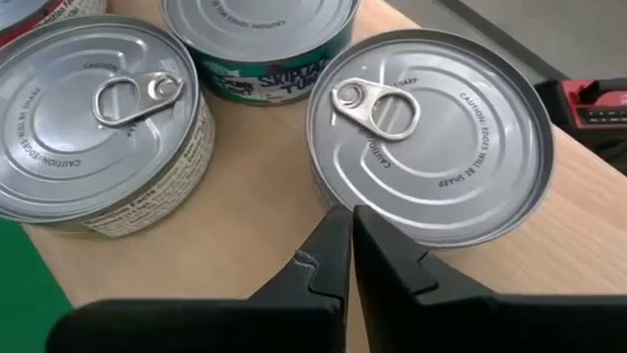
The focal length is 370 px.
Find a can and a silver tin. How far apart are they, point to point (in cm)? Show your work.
Can: pixel (430, 136), depth ~ 12.0 cm
Silver tin: pixel (90, 120), depth ~ 12.5 cm
Gap in the image plane ~ 11.6 cm
Depth gap = 12.5 - 12.0 = 0.5 cm
Distance = sqrt(gap in the image plane**2 + depth gap**2) = sqrt(11.6**2 + 0.5**2) = 11.6 cm
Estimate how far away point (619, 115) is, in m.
0.813
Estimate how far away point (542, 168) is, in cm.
11.4
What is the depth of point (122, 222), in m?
0.125
